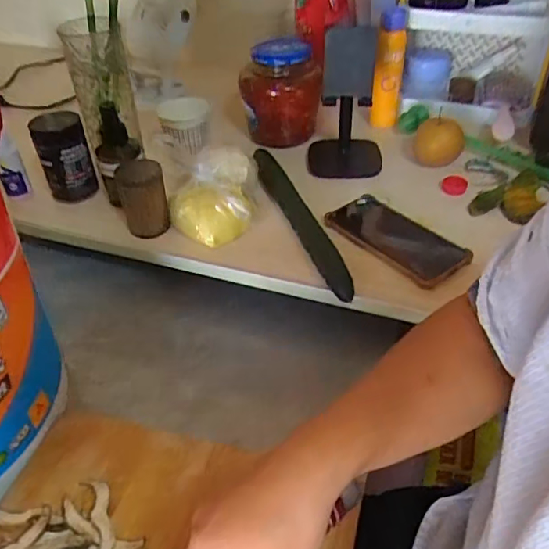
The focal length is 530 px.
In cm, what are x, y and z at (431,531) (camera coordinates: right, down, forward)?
(12.8, 20.9, 42.9)

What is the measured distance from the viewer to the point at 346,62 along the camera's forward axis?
2.272 feet

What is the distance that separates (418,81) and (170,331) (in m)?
0.605

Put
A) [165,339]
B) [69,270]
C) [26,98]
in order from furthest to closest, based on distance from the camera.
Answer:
[26,98]
[69,270]
[165,339]

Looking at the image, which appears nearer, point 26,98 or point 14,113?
point 14,113

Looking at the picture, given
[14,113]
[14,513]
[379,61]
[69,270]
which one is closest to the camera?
[14,513]

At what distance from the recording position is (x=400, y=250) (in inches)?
41.16

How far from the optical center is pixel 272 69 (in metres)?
0.774

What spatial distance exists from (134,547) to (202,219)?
1.115 feet

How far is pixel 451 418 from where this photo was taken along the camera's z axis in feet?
1.187

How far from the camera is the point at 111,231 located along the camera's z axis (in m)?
0.661

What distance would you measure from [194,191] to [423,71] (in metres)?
0.511

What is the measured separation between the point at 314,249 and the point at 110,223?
0.892 ft

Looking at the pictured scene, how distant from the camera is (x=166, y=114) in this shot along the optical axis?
2.424 ft

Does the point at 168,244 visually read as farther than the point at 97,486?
Yes

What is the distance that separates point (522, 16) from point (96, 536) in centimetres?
89.2

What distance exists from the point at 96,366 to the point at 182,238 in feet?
0.588

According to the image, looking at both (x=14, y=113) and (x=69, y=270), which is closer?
(x=69, y=270)

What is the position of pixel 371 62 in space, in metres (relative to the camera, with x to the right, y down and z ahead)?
(0.133, -0.291, 0.721)

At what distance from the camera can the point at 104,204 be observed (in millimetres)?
729

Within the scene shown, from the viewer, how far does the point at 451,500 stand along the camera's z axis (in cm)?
43.7

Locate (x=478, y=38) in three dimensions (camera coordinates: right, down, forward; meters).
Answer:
(0.356, -0.413, 0.922)

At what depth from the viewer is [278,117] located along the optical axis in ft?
2.601
